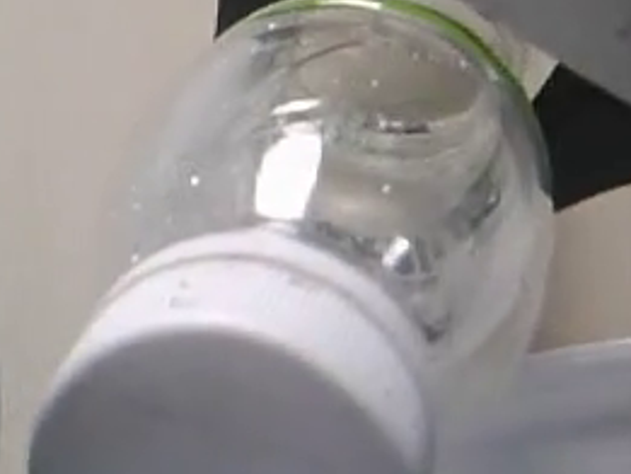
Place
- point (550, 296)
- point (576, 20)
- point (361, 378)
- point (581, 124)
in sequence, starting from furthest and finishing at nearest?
point (550, 296) > point (581, 124) > point (576, 20) > point (361, 378)

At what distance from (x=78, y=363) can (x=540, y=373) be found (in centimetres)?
21.3

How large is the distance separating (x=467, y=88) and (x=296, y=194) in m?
0.036

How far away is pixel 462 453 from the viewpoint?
0.321 meters

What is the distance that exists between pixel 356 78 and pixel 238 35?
0.088ft

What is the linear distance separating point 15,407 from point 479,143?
9.08 inches

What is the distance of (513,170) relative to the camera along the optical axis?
0.556ft

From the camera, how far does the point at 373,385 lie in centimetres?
11.5

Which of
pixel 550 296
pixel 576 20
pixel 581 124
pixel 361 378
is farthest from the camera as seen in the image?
pixel 550 296

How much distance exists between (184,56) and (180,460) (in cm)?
25.2

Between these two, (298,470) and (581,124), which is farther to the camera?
(581,124)

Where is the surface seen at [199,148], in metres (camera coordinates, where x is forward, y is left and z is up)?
(0.160, 0.016, 0.012)

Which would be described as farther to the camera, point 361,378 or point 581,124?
point 581,124

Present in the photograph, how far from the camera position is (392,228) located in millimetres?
145

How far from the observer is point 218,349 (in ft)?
0.375

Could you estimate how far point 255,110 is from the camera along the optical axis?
6.28 inches

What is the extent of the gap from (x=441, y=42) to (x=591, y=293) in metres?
0.165

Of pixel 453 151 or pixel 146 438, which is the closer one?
pixel 146 438

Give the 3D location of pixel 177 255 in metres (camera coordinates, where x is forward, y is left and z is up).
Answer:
(0.126, 0.014, -0.002)

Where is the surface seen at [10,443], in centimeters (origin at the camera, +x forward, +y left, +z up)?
(35.6, 8.7, -5.8)

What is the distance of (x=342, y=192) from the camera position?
146mm

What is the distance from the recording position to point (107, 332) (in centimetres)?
11.8

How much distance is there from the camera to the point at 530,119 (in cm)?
17.9
